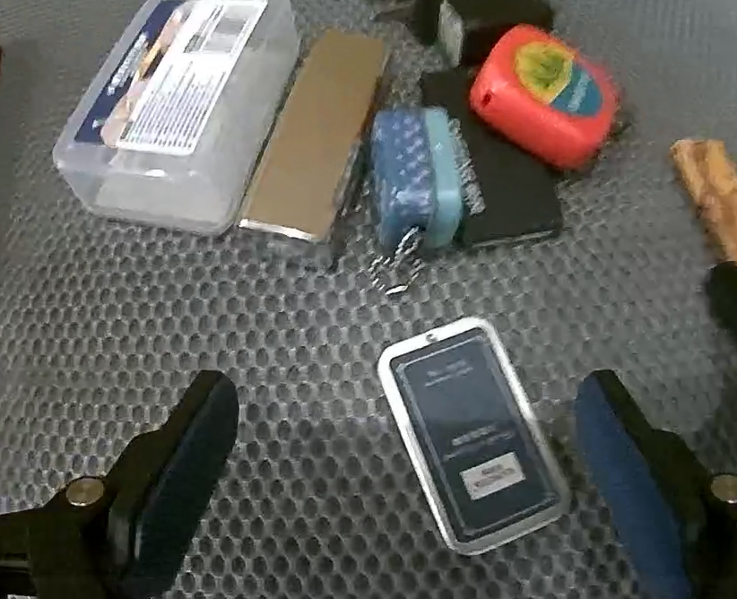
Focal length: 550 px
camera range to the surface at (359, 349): 18.1 centimeters
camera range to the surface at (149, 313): 19.0 centimeters
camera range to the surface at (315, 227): 17.8 centimeters
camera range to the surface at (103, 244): 19.8 centimeters
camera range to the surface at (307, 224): 17.9 centimeters
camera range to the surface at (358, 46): 20.5 centimeters
